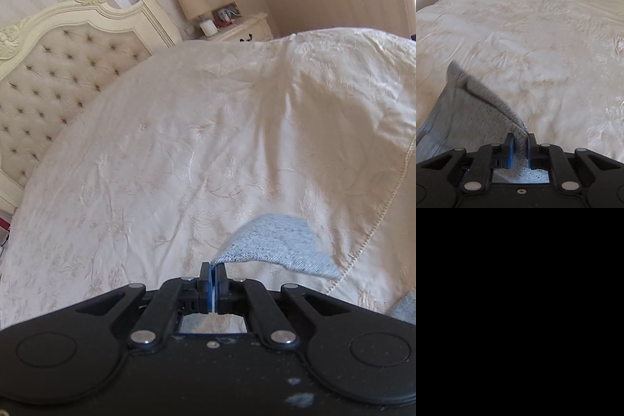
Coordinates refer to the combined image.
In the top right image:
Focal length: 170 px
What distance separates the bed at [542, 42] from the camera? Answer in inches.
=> Depth: 19.5 in.
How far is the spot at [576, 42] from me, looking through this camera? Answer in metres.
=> It's 0.550 m away.
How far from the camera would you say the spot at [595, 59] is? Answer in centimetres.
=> Depth: 52.8 cm.
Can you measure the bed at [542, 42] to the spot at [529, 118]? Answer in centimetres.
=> Roughly 26.7 cm.
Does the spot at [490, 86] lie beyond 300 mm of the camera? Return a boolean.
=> true
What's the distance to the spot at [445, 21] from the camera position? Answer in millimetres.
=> Maybe 438 mm.
